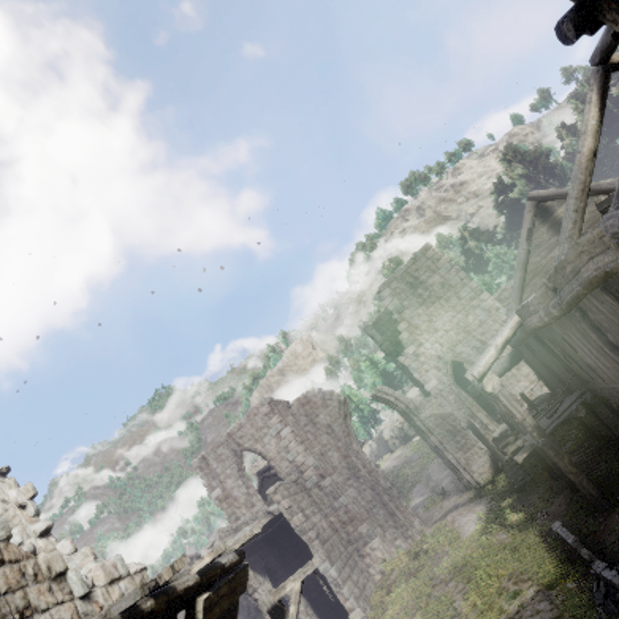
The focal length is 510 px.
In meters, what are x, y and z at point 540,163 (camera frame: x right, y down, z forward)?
(25.73, -16.72, 59.29)

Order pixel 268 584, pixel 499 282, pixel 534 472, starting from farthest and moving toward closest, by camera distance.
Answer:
pixel 499 282 → pixel 268 584 → pixel 534 472

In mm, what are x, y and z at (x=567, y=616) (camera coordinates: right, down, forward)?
(5707, 6865, 12516)

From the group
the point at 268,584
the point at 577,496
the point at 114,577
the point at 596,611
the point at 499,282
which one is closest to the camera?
the point at 114,577

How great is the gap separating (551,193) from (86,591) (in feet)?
67.3

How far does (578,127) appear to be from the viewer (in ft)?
261

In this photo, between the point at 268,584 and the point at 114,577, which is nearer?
the point at 114,577

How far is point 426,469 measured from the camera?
40470 millimetres

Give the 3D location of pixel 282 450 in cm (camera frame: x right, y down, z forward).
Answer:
(-169, 779, 2888)

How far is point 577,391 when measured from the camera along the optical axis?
17.3 m

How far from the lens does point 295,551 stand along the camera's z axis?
2760cm

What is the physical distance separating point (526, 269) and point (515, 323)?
18.2 ft

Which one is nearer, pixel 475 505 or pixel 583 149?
pixel 583 149

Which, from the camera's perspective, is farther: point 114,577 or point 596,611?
point 596,611

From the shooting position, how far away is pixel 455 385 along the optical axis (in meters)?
28.3

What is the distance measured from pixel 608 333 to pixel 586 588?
20.4 ft

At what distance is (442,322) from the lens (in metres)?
29.1

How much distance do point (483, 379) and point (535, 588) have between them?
18.7ft

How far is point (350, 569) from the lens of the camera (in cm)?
2455

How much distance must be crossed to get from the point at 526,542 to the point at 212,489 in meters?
17.5

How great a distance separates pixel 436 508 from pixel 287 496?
912 centimetres

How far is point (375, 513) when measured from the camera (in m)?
27.6

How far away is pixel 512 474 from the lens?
22.2m
